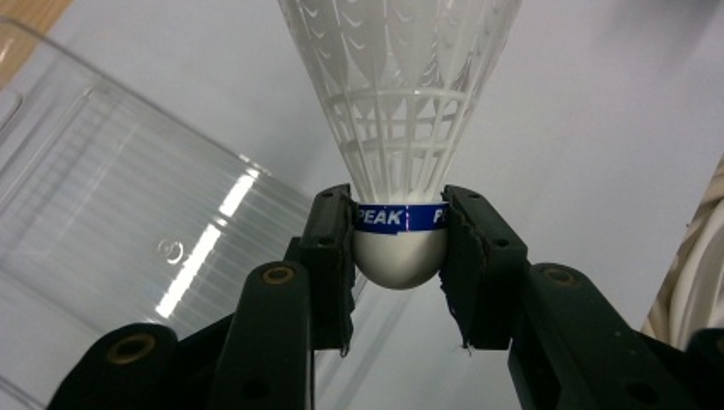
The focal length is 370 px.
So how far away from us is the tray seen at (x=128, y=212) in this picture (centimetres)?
about 26.7 centimetres
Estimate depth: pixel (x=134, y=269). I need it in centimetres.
about 26.2 centimetres
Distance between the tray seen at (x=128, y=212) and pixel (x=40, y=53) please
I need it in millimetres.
about 145 millimetres
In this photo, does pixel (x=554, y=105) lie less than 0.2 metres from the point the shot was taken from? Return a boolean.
false
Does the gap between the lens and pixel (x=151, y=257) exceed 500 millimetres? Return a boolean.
false
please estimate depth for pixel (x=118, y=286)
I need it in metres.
about 0.260 metres
